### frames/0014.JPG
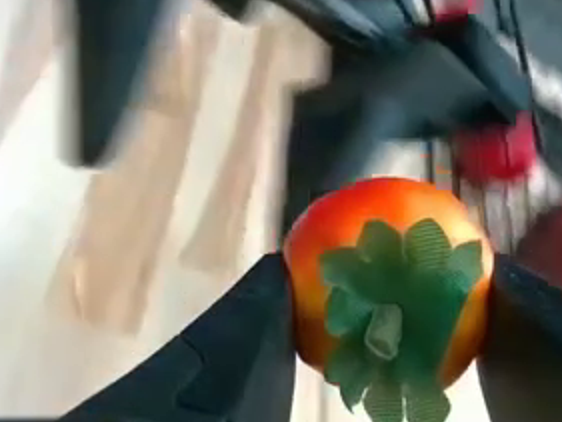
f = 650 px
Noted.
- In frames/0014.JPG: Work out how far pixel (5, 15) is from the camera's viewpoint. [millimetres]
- roughly 363 mm
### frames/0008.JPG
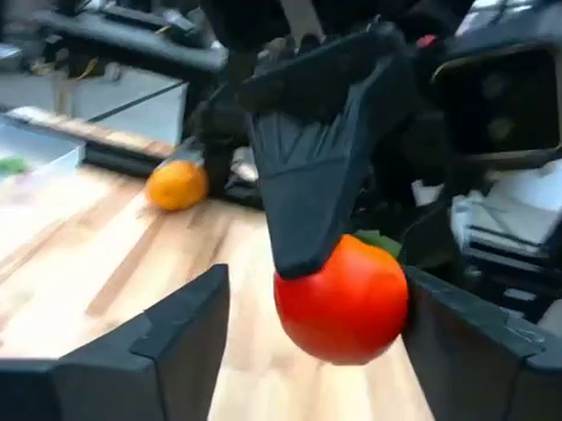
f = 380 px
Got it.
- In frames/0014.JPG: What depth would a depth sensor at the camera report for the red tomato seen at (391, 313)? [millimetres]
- roughly 90 mm
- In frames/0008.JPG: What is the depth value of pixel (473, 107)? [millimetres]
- roughly 154 mm
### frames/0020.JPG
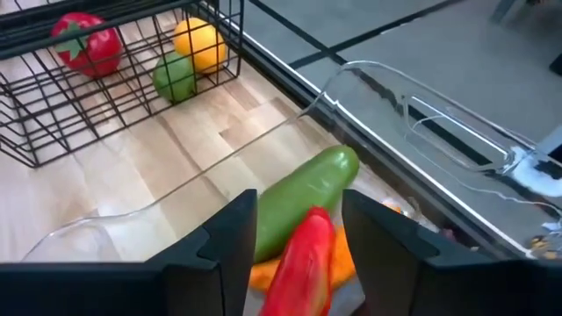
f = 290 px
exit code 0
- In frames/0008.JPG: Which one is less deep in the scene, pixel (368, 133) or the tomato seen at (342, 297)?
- the tomato seen at (342, 297)
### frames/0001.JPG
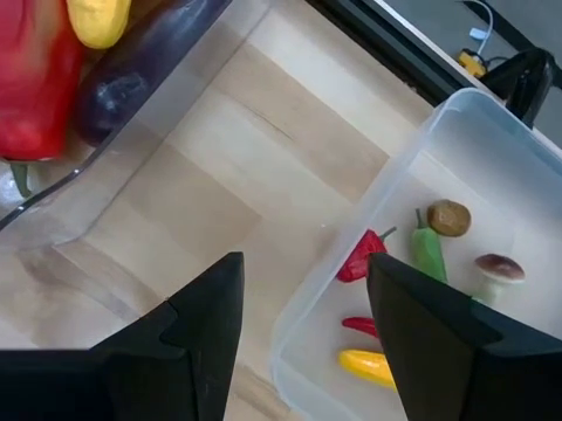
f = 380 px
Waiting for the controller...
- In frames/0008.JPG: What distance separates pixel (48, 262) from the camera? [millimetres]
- roughly 382 mm
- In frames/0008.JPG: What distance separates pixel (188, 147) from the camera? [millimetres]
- roughly 683 mm
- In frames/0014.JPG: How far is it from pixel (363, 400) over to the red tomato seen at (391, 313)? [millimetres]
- roughly 15 mm
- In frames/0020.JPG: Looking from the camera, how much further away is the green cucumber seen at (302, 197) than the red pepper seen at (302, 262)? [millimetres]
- roughly 36 mm
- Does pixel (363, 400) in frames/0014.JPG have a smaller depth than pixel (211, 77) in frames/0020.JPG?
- yes
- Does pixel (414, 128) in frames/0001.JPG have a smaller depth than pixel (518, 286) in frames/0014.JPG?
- no
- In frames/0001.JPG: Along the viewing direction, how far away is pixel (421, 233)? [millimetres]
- roughly 244 mm
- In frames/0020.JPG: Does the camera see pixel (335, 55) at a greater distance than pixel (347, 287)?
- yes
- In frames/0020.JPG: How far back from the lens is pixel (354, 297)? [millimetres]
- roughly 211 mm
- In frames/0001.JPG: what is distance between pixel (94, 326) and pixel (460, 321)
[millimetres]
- roughly 202 mm
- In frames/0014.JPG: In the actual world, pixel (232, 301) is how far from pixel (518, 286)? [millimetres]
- roughly 40 mm
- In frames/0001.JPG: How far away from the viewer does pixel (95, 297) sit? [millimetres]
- roughly 213 mm
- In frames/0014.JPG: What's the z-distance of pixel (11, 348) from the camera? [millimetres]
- roughly 274 mm
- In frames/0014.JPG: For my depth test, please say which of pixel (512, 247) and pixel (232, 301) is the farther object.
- pixel (512, 247)
